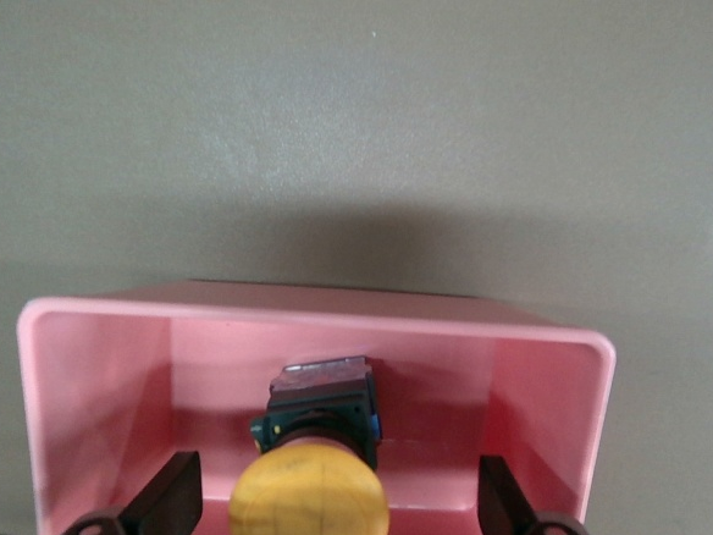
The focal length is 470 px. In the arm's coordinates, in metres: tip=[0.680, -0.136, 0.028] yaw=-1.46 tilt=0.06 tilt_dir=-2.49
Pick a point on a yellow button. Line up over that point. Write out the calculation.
Yellow button: at (308, 507)
Spot straight below the gripper: (344, 467)
Offset right in the image ≈ -0.007 m
Offset up in the image ≈ 0.021 m, after correcting for the viewing angle (in raw pixels, the point is below the landing spot)
Image right, in the arm's axes = (cos(yaw), sin(yaw)) = (cos(-1.46), sin(-1.46)) = (0.111, -0.994)
Image up, in the arm's axes = (-sin(yaw), cos(yaw)) = (0.994, 0.111)
Move = offset right × image right + offset up × image up = -0.007 × (0.111, -0.994) + 0.021 × (0.994, 0.111) = (0.020, 0.009) m
New position = tip + move = (0.680, -0.136) + (0.020, 0.009) = (0.700, -0.127) m
Length of the move = √(0.020² + 0.009²) = 0.022 m
Lined up to begin with (within 0.02 m)? 0.022 ≥ 0.02, so no
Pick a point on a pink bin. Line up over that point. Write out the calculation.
Pink bin: at (137, 375)
Spot straight below the gripper: (344, 467)
Offset right in the image ≈ -0.067 m
Offset up in the image ≈ 0.036 m
Image right, in the arm's axes = (cos(yaw), sin(yaw)) = (cos(-1.46), sin(-1.46)) = (0.111, -0.994)
Image up, in the arm's axes = (-sin(yaw), cos(yaw)) = (0.994, 0.111)
Move = offset right × image right + offset up × image up = -0.067 × (0.111, -0.994) + 0.036 × (0.994, 0.111) = (0.028, 0.071) m
New position = tip + move = (0.680, -0.136) + (0.028, 0.071) = (0.708, -0.065) m
Length of the move = √(0.028² + 0.071²) = 0.076 m
Lined up to begin with (within 0.02 m)? 0.076 ≥ 0.02, so no
